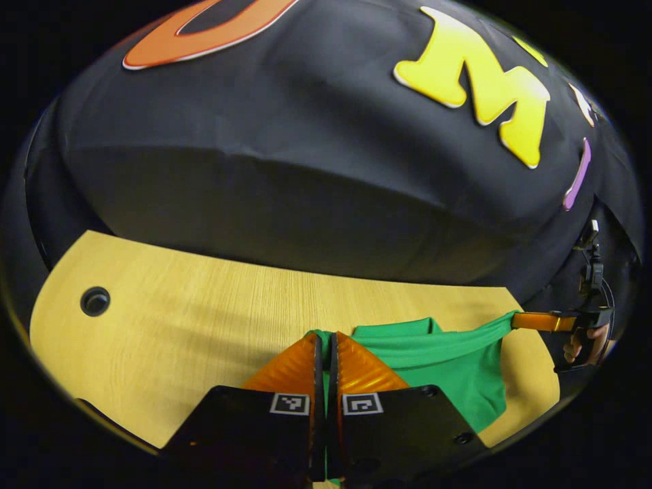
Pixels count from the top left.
Input: Is the distance from the camera to pixel [431, 96] greater than the distance to pixel [459, 212]?
Output: no
Input: Is the distance from the camera to pixel [393, 386] greater than the distance to pixel [243, 140]?
Output: no
Input: Let me know whether pixel [325, 120] is farther from the camera than 4 inches.
Output: yes
Input: What is the depth value of pixel [293, 157]? Round it.
Output: It's about 9 inches away.
Input: Distance of pixel [210, 339] from camera < 20 inches?
Output: yes
